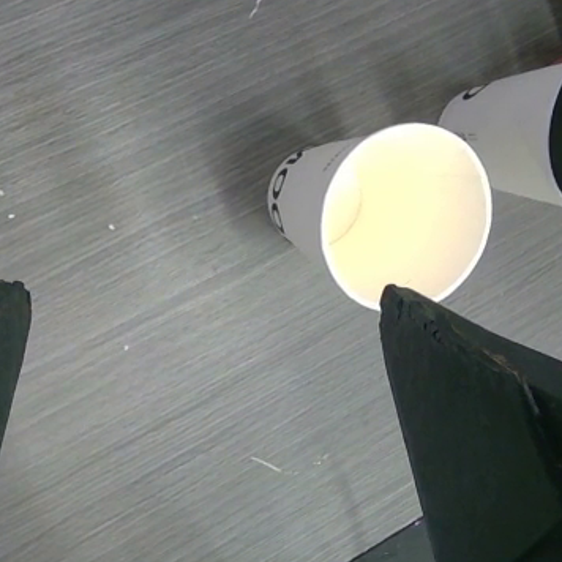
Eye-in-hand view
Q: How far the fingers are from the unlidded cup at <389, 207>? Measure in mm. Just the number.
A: 230
